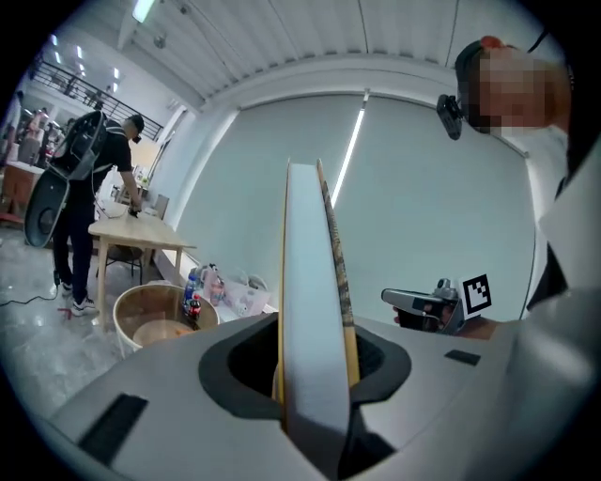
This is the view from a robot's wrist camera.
Query: I'd like to know which is nearer the camera: pixel (275, 219) or pixel (210, 211).
Result: pixel (275, 219)
Query: Which is farther out, pixel (343, 193) or pixel (232, 219)?
Result: pixel (232, 219)
Query: Please compute the straight-line distance between pixel (232, 219) and pixel (259, 262). (in meters) No need to be exact.
Result: 0.49
Query: Depth of pixel (430, 277) from the viewer? (in meters) No need to be exact.
Result: 0.62
Query: how far away is pixel (423, 178) from the camera in this shot
(in meters) No need to be exact.
Result: 0.70
